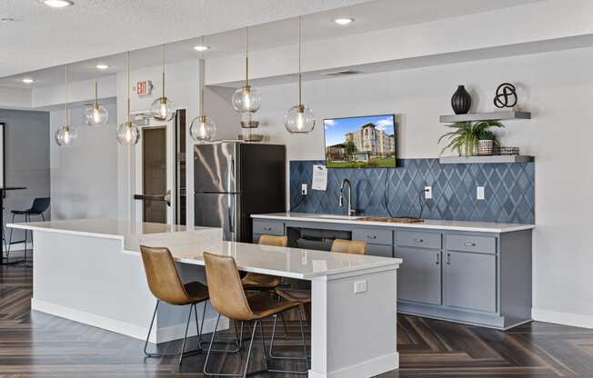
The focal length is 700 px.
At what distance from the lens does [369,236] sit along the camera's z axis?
674cm

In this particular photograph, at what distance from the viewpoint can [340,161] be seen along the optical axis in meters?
7.70

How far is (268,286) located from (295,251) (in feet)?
1.36

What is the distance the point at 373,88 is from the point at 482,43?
1684mm

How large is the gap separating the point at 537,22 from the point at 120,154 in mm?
5914

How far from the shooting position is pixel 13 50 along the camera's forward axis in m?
6.28

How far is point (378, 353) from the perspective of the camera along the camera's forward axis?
15.2 feet

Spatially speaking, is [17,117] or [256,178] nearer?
[256,178]

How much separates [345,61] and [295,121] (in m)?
2.02

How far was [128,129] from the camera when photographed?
21.5ft

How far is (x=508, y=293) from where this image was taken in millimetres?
5973

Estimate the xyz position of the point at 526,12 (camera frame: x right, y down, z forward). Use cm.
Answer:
(184, -142, 564)

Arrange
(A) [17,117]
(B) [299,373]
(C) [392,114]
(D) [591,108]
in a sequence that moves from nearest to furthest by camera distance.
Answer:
(B) [299,373], (D) [591,108], (C) [392,114], (A) [17,117]

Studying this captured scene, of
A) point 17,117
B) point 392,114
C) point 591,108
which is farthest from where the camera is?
point 17,117

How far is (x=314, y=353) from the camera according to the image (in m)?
4.29

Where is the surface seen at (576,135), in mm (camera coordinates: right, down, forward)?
(2377, -452, 5973)

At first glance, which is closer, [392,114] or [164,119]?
[164,119]

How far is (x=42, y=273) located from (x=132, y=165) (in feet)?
9.21

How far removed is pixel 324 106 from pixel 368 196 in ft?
3.88

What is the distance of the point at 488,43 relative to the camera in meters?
5.87

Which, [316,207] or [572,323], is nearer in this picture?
[572,323]

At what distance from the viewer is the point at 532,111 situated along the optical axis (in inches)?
244

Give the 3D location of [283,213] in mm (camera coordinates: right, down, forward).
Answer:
(-152, 288, 8086)
